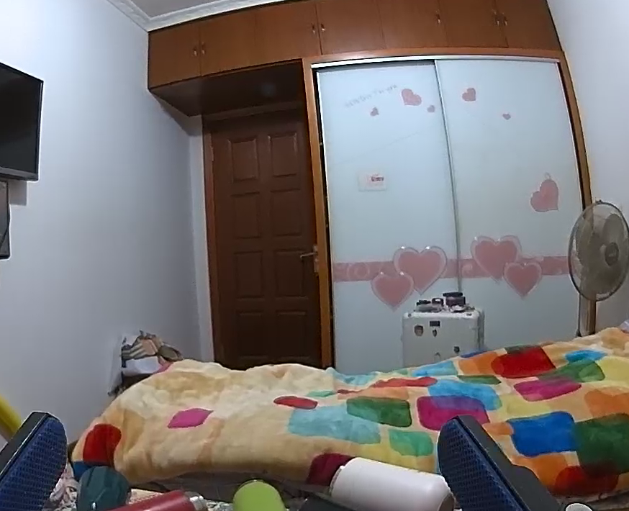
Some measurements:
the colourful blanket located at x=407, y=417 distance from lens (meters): 0.91
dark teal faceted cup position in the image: x=101, y=497
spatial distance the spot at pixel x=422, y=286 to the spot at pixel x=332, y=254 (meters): 0.53
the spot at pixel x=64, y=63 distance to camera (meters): 1.76
